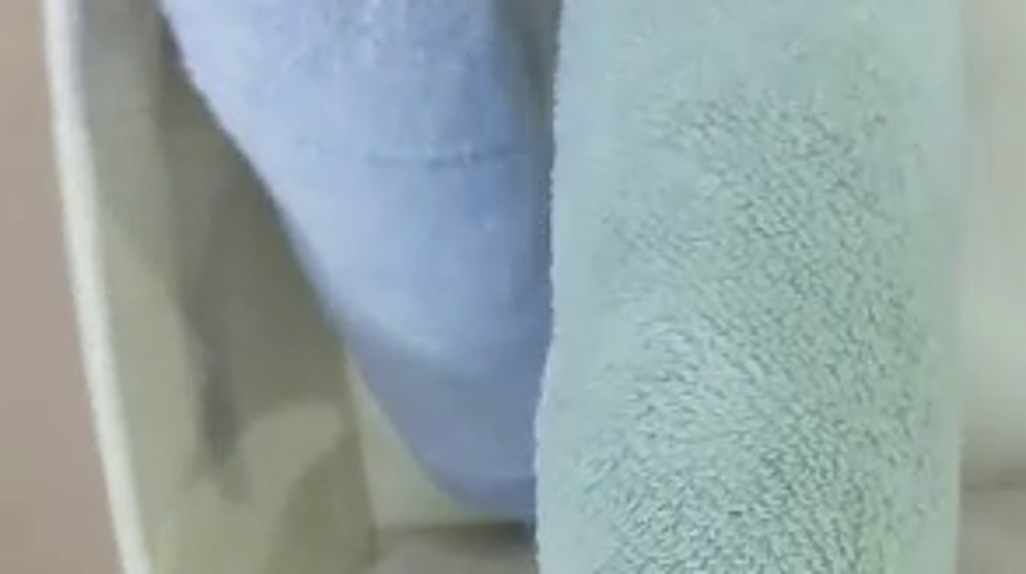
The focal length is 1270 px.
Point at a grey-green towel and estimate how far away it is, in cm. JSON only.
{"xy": [754, 456], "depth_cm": 12.5}
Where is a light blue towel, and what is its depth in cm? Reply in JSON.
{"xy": [334, 68], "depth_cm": 21.5}
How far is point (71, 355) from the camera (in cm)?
37.5
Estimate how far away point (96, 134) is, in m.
0.227
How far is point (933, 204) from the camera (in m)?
0.159
